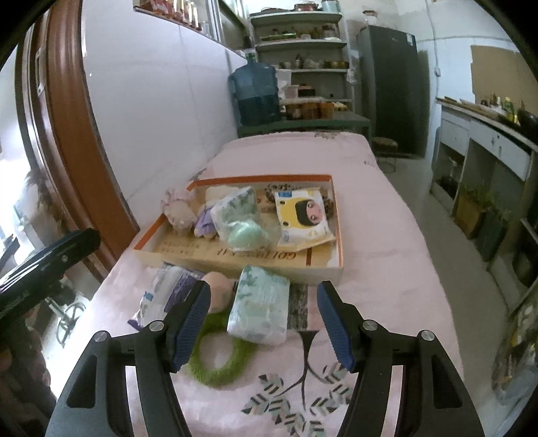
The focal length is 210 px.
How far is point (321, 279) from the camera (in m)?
0.22
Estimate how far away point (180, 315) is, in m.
0.08
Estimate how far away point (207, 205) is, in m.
0.33
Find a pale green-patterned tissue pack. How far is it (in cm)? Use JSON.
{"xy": [258, 316], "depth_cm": 17.5}
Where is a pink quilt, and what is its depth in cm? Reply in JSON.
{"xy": [286, 393], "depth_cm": 14.2}
